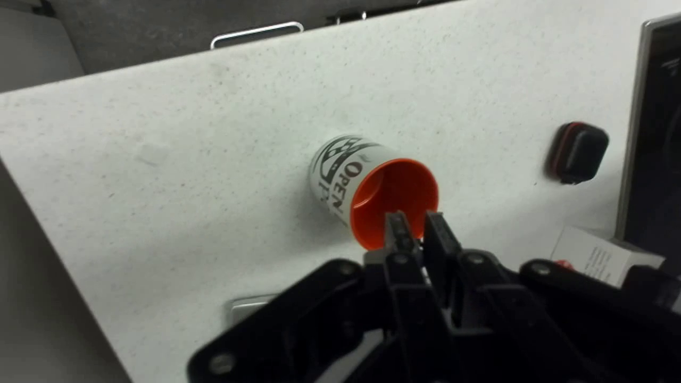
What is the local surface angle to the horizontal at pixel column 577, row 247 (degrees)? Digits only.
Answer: 82
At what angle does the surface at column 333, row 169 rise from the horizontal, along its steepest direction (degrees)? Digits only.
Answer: 90
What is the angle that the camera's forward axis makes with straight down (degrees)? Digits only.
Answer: 31
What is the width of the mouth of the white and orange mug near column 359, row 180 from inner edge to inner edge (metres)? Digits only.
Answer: 0.073
